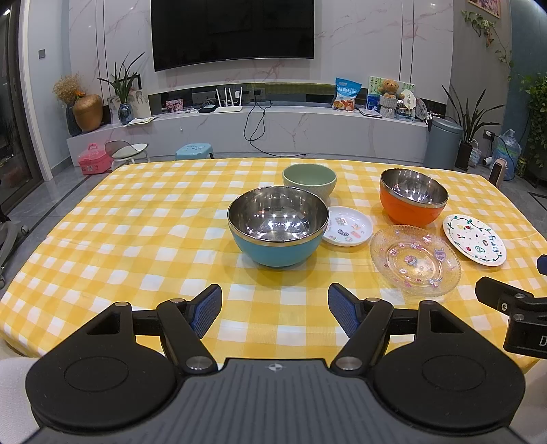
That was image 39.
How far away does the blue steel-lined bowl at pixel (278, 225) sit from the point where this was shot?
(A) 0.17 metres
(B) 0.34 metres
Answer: (B) 0.34 metres
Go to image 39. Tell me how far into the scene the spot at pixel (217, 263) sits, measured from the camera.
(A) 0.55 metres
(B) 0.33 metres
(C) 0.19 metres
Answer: (B) 0.33 metres
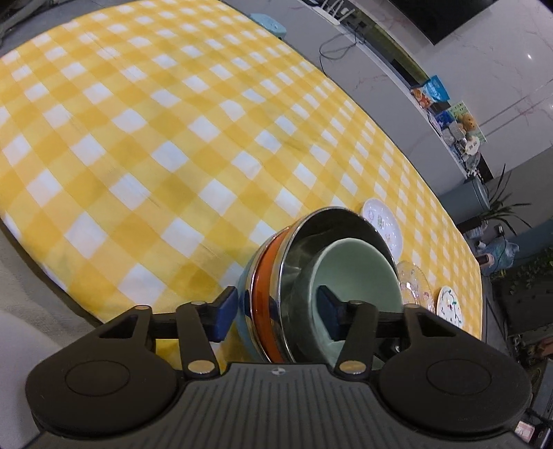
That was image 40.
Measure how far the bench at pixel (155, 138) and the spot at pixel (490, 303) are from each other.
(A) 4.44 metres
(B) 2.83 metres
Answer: (B) 2.83 metres
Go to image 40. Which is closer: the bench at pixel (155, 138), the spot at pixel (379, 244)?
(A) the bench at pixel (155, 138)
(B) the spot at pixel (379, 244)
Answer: (B) the spot at pixel (379, 244)
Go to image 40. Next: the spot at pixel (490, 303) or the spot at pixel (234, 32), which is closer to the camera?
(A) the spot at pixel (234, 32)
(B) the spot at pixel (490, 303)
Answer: (A) the spot at pixel (234, 32)
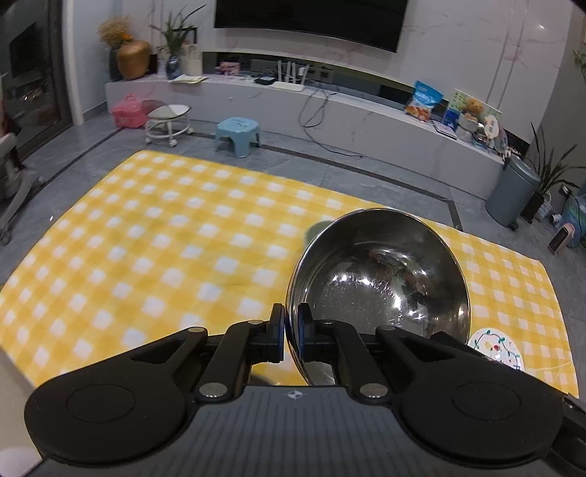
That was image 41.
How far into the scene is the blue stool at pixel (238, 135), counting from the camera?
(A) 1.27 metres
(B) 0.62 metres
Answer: (A) 1.27 metres
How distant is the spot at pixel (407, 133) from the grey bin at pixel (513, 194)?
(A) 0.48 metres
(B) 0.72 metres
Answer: (B) 0.72 metres
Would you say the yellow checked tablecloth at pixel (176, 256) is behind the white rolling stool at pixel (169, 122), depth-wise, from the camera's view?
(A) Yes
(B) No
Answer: (B) No
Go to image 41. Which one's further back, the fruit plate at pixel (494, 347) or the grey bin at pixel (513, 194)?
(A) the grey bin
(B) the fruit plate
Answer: (A) the grey bin
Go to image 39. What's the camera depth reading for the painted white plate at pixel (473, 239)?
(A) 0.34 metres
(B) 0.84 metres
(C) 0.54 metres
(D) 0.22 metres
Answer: (A) 0.34 metres
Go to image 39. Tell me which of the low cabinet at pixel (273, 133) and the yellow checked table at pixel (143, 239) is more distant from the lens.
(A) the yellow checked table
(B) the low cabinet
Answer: (B) the low cabinet
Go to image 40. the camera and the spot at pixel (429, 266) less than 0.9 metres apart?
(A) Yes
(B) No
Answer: (A) Yes
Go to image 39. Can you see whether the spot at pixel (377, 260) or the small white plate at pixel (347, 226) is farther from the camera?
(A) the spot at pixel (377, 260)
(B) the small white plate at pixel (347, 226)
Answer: (B) the small white plate at pixel (347, 226)
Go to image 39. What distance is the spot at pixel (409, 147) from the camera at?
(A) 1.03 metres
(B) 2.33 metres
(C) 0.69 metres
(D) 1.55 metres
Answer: (D) 1.55 metres
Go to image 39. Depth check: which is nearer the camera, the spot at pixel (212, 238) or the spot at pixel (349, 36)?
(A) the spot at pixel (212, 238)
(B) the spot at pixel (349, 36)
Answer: (A) the spot at pixel (212, 238)
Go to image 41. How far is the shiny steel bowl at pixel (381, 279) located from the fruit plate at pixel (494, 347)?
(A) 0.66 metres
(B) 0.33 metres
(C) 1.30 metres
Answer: (B) 0.33 metres
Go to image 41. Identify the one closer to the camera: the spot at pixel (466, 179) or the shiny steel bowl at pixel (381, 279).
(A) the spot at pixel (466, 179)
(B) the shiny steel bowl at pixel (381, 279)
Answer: (B) the shiny steel bowl at pixel (381, 279)
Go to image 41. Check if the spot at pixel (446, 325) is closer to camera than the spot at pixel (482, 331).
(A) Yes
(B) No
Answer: (A) Yes
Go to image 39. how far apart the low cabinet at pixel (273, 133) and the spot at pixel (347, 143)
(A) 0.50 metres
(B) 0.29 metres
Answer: (A) 0.50 metres
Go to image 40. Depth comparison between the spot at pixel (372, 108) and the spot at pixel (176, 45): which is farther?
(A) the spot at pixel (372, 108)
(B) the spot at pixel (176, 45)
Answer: (A) the spot at pixel (372, 108)
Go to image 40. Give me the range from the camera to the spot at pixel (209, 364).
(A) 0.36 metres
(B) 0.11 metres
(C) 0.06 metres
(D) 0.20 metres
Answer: (C) 0.06 metres
